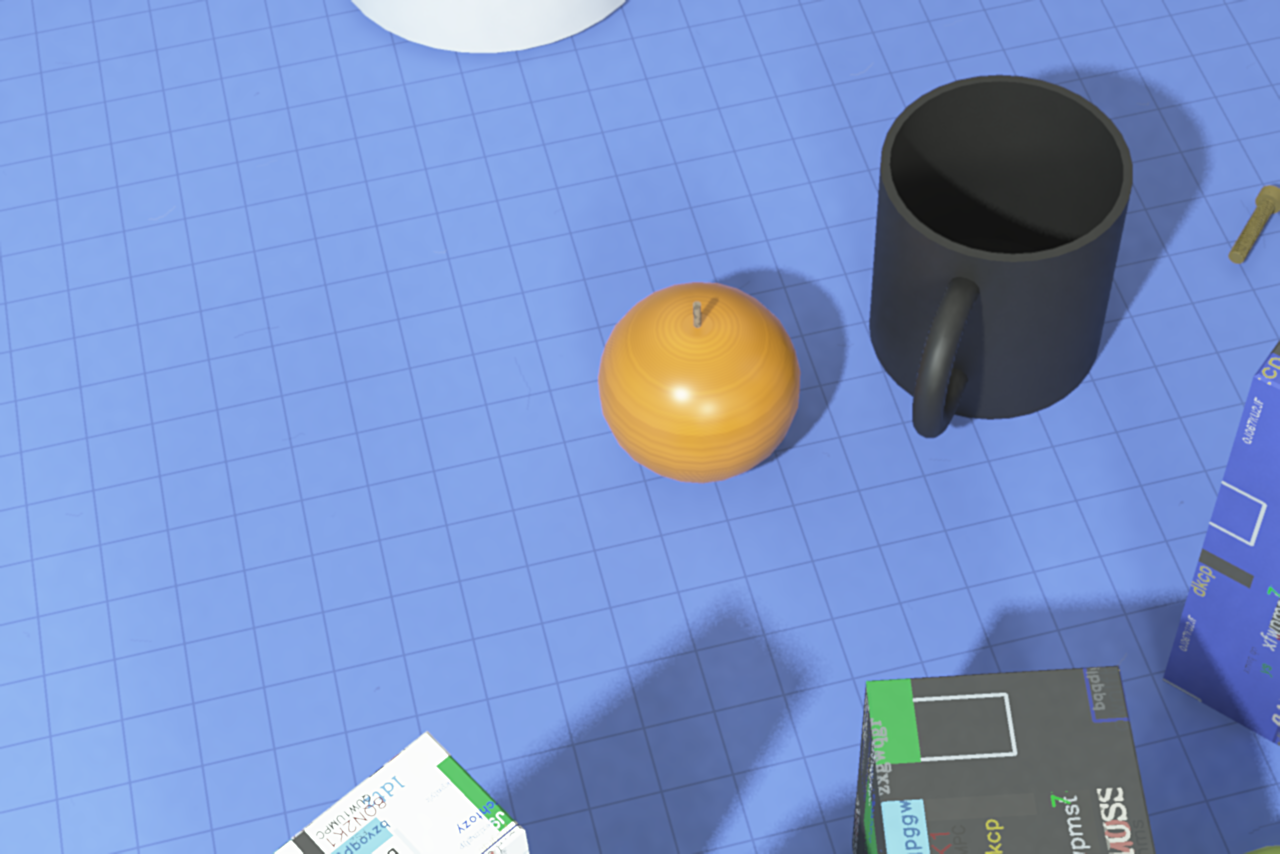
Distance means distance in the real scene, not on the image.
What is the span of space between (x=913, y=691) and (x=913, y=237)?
0.17 m

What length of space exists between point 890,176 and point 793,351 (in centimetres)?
6.3

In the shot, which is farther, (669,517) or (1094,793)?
(669,517)

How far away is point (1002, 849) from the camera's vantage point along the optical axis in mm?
562

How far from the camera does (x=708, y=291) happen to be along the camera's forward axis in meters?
0.72

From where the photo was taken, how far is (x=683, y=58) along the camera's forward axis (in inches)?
34.00

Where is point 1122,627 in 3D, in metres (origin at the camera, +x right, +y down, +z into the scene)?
(0.151, 0.063, 0.712)

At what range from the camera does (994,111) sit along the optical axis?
0.75 metres

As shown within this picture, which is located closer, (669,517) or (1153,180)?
(669,517)

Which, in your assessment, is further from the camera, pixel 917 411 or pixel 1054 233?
pixel 1054 233

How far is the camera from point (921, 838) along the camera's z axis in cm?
56.5

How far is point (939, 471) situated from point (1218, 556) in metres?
0.13

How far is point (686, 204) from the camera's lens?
821 millimetres

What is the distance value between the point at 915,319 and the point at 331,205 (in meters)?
0.23

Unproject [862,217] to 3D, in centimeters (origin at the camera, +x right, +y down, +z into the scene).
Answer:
(8.0, -7.5, 81.4)

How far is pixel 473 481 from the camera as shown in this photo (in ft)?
2.47

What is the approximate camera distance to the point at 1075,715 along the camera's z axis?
0.58 m
